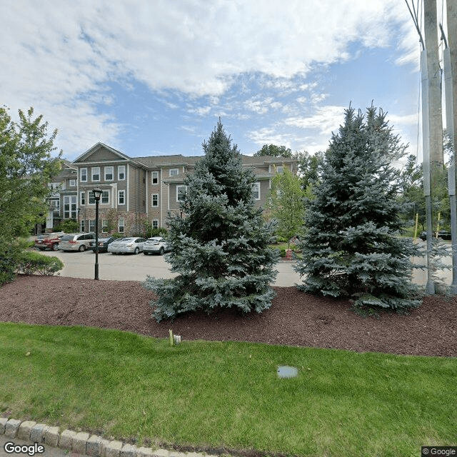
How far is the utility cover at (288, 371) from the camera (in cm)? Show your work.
Endpoints: (276, 372), (298, 372)
Physical size ≈ 26.5 cm
Size in pixels = 298 - 276 = 22 px
Focal length ≈ 260 px
Distance from the camera = focal length * physical size / size in pixels = 260 * 26.5 / 22 = 313.2 cm
